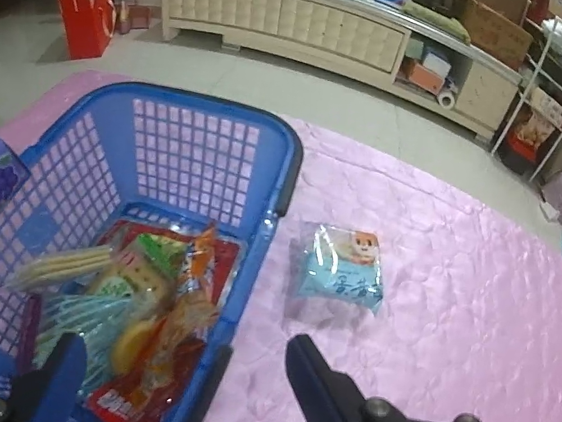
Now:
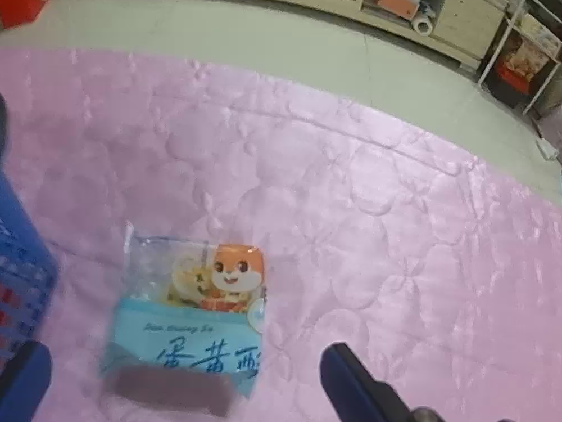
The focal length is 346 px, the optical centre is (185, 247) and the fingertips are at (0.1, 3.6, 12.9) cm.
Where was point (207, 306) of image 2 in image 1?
[354, 261]
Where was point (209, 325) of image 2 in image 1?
[357, 271]
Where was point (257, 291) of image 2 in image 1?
[376, 256]
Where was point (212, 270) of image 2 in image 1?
[354, 243]
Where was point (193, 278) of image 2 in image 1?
[345, 246]
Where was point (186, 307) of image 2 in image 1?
[343, 261]
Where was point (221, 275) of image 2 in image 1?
[359, 246]
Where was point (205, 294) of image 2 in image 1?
[352, 255]
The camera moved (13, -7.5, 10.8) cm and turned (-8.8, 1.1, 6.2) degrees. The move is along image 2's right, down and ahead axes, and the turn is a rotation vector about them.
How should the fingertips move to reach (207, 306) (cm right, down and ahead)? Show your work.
In image 1: (354, 261)
Lens distortion: too large to triangulate
Depth ≈ 16.9 cm
Right of the camera = (x - centre x) · depth / focal length = (207 - 185) · 16.9 / 346 = 1.1 cm
Down from the camera = (y - centre y) · depth / focal length = (306 - 247) · 16.9 / 346 = 2.9 cm
From the fingertips = (right, down, depth) - fingertips = (1.1, 2.9, 16.9) - (0.1, 3.6, 12.9) = (1.0, -0.7, 4.0) cm
Between the fingers? no
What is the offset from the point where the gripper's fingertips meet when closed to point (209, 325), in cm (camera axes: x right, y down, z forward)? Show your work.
In image 1: (357, 271)
Lens distortion: too large to triangulate
Depth ≈ 16.4 cm
Right of the camera = (x - centre x) · depth / focal length = (209 - 185) · 16.4 / 346 = 1.1 cm
Down from the camera = (y - centre y) · depth / focal length = (325 - 247) · 16.4 / 346 = 3.7 cm
From the fingertips = (right, down, depth) - fingertips = (1.1, 3.7, 16.4) - (0.1, 3.6, 12.9) = (1.0, 0.1, 3.5) cm
Between the fingers? no
